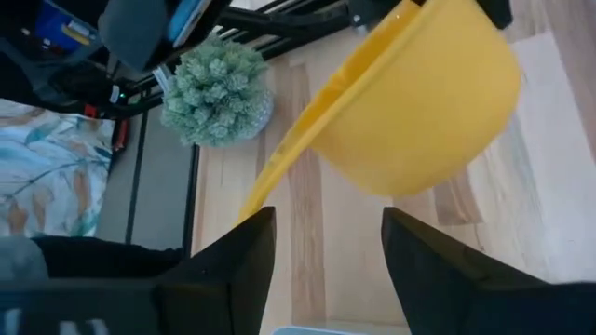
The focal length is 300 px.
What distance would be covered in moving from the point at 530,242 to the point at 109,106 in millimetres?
753

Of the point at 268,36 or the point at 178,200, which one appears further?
the point at 178,200

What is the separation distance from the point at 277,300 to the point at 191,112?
0.260 meters

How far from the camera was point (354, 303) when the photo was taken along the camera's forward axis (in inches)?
12.97

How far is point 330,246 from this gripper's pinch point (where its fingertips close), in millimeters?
263

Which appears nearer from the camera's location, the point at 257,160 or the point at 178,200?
the point at 257,160

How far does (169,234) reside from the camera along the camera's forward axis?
0.580 m

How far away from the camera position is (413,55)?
8.3cm

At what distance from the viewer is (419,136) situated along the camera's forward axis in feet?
0.306

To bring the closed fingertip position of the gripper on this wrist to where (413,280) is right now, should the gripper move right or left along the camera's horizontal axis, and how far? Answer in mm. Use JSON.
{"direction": "right", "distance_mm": 19}

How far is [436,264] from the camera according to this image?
0.229 ft

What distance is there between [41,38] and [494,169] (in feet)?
2.571

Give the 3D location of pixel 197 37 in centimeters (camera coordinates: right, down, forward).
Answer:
(-4.3, -5.5, 12.5)

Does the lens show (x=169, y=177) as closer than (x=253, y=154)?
No

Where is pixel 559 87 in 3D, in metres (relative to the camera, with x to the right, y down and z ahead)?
(0.247, -0.080, 0.287)

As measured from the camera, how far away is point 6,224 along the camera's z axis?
52.86 inches

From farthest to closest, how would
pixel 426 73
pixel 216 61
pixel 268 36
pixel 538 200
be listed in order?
pixel 268 36, pixel 216 61, pixel 538 200, pixel 426 73

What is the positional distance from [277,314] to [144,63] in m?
0.345

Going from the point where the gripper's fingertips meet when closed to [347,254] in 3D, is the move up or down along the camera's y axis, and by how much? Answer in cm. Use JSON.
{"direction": "down", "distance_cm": 7.8}

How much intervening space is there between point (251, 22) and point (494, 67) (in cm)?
39.9

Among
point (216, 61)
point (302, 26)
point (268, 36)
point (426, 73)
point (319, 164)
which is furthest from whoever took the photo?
point (268, 36)

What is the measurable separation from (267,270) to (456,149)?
2.72 inches

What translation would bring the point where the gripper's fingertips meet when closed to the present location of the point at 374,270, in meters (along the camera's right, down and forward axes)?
(0.069, 0.090, 0.219)

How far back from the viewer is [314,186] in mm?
395

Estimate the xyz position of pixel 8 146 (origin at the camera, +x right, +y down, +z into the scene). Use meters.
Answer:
(-1.342, -0.110, 1.370)

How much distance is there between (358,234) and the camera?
348 millimetres

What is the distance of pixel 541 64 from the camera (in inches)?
11.81
